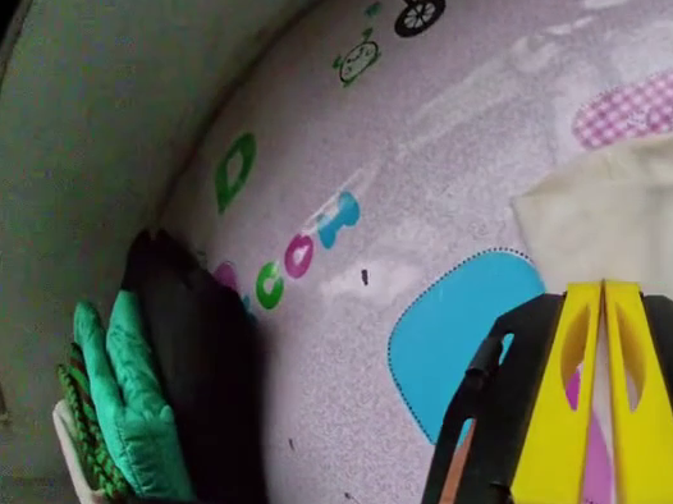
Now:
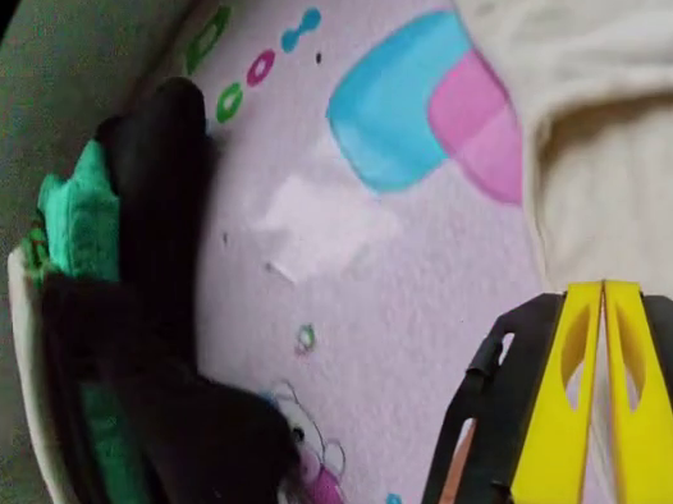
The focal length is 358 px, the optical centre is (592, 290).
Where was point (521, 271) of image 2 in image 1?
out of view
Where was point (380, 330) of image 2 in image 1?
out of view
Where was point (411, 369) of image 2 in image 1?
out of view
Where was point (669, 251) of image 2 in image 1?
out of view
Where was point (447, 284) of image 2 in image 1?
out of view
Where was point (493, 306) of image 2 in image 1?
out of view
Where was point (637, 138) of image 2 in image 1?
out of view
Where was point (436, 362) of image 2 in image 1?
out of view
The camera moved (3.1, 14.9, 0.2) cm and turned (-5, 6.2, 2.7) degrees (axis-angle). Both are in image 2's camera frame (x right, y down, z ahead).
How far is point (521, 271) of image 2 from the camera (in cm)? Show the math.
Same point in image 1: out of view, so can't triangulate
Estimated depth ≈ 18.2 cm
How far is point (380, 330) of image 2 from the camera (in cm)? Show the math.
Same point in image 1: out of view, so can't triangulate
Estimated depth ≈ 18.3 cm
